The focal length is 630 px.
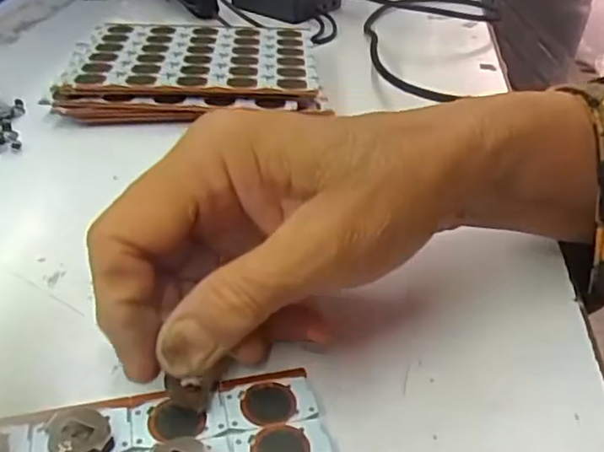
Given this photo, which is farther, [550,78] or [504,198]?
[550,78]

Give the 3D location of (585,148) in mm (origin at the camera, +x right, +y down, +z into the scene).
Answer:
(105, -29, 235)

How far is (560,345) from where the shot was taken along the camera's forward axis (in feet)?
0.80

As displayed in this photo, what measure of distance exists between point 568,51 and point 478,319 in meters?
2.04

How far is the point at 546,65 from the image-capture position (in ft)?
6.65

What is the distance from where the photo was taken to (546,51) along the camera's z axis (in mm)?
2004

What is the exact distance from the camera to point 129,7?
21.45 inches

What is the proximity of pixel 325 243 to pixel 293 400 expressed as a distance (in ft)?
0.20

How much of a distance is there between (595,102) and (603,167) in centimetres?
2.5

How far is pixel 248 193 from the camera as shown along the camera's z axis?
0.20 meters

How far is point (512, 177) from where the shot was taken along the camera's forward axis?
231 mm

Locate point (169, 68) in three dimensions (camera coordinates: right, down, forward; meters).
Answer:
(-0.083, -0.098, 0.394)

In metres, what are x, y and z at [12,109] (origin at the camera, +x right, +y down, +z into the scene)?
(-0.174, -0.070, 0.380)

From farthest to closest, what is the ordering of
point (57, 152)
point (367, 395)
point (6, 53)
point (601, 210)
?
point (6, 53) > point (57, 152) > point (601, 210) > point (367, 395)

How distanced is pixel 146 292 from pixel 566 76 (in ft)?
7.18

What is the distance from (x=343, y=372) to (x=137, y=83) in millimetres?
231

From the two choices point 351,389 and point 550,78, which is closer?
point 351,389

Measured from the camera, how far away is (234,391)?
215 mm

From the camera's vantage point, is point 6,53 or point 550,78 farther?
point 550,78

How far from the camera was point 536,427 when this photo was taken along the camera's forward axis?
0.694ft

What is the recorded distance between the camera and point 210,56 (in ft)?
1.36

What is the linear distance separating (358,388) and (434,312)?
54 mm

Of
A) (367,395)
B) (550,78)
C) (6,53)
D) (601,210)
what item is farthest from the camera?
(550,78)
